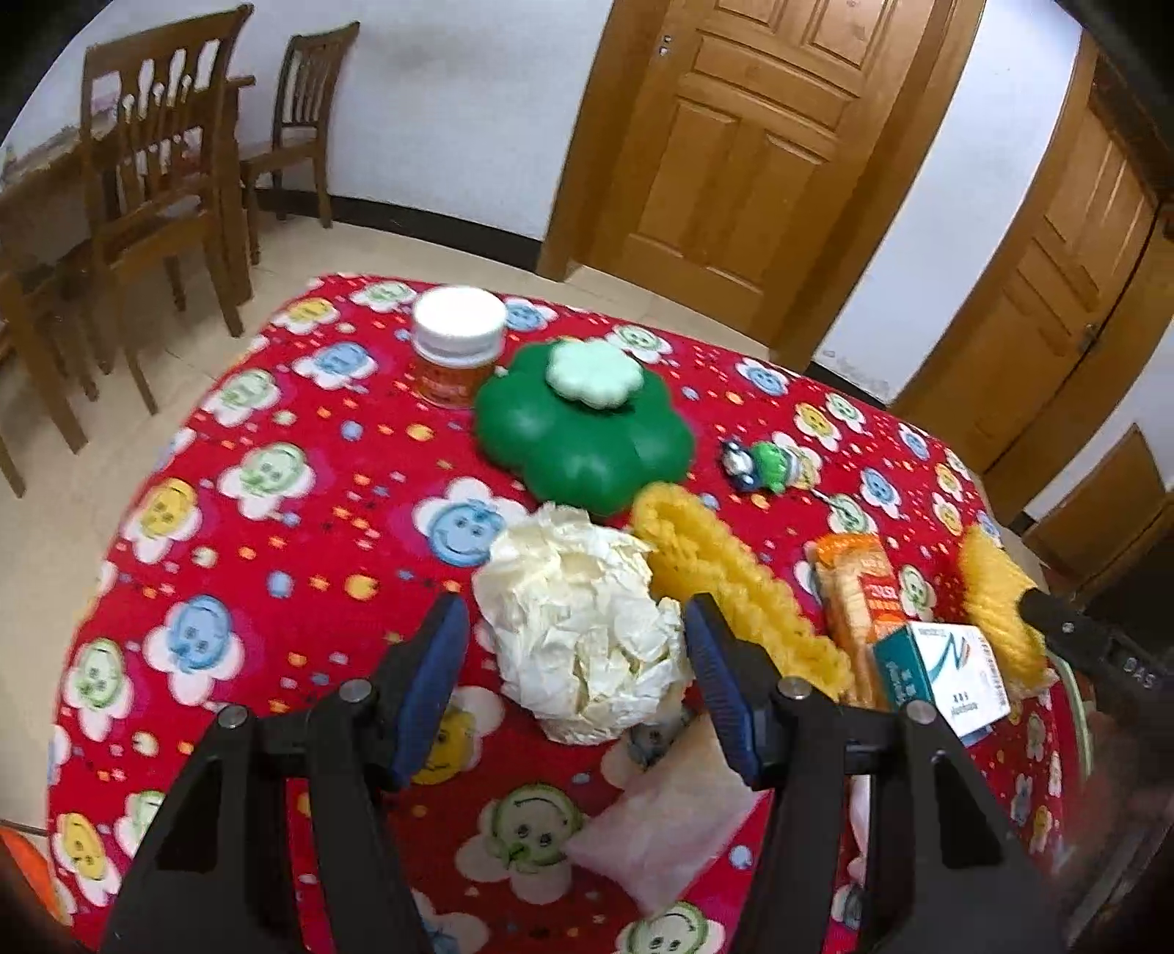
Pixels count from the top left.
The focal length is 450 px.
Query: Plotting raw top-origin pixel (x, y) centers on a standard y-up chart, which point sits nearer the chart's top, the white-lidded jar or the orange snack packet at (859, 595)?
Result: the orange snack packet
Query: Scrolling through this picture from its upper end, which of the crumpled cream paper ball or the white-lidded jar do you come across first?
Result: the white-lidded jar
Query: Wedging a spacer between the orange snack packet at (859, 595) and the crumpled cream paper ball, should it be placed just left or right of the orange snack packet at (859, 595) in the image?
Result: left
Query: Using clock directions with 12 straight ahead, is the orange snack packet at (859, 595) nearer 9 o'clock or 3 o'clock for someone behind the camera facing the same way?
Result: 3 o'clock
